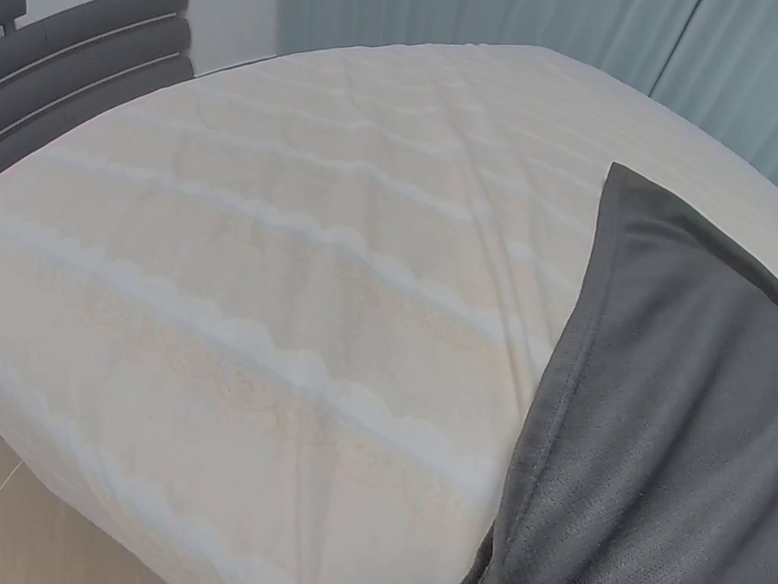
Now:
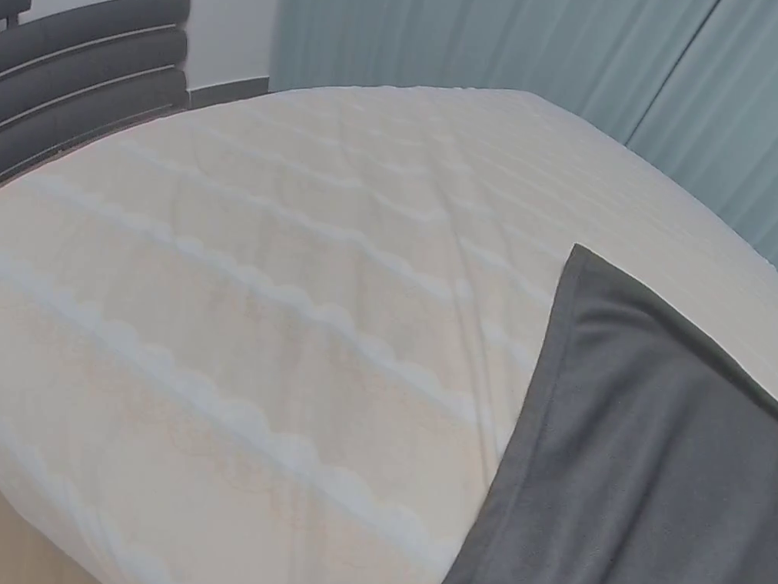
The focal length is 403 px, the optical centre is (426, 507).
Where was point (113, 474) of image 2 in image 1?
[111, 405]
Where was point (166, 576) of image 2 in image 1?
[164, 507]
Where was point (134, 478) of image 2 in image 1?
[133, 406]
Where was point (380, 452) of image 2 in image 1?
[397, 365]
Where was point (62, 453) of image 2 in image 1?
[62, 391]
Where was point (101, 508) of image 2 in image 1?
[99, 442]
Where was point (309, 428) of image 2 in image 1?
[318, 344]
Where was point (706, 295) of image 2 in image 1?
[744, 232]
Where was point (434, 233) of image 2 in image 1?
[450, 163]
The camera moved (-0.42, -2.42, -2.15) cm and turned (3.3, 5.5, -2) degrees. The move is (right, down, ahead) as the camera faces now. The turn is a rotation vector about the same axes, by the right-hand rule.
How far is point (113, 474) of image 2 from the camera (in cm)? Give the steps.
In image 1: (111, 405)
Lens distortion: too large to triangulate
Depth by eye ≈ 14.6 cm
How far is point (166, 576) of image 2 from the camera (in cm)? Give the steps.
In image 1: (164, 507)
Lens distortion: too large to triangulate
Depth by eye ≈ 14.6 cm
